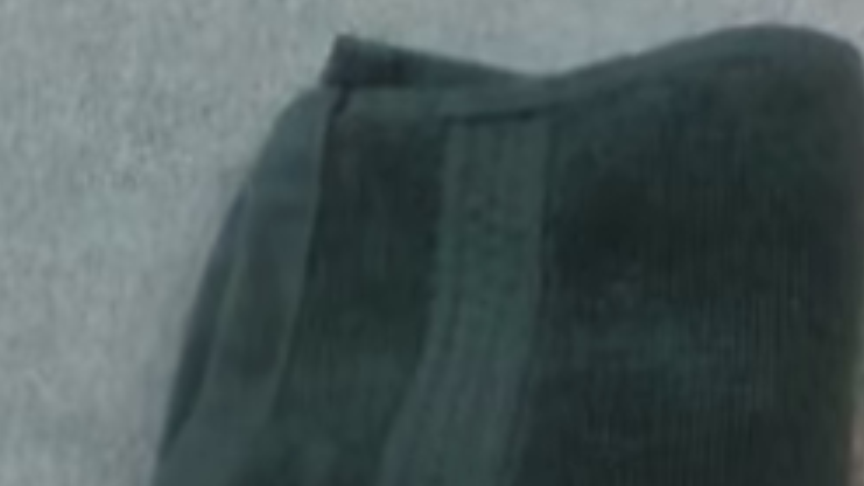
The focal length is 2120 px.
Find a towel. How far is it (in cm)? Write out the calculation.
Pixel: (522, 428)
Edge pixels: (186, 323), (856, 402)
Apparent size = √((856 - 186)² + (402 - 323)²) = 675 px
Real size ≈ 15.3 cm
Depth = focal length · real size / apparent size = 2120 · 15.3 / 675 = 48.1 cm
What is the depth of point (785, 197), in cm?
44.8
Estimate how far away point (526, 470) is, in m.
0.446
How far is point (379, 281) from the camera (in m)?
0.471
